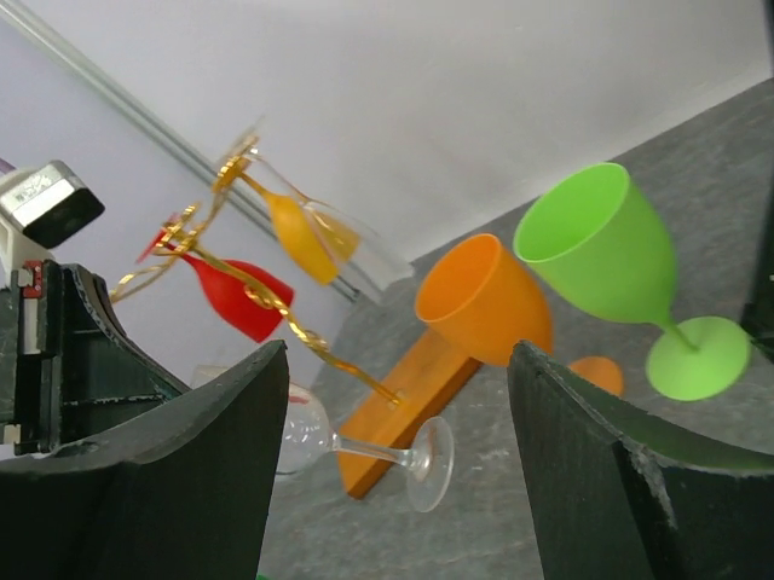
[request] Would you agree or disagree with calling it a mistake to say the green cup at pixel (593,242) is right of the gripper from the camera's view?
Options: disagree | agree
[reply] disagree
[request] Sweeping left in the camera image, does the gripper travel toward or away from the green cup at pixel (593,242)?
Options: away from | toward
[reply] away from
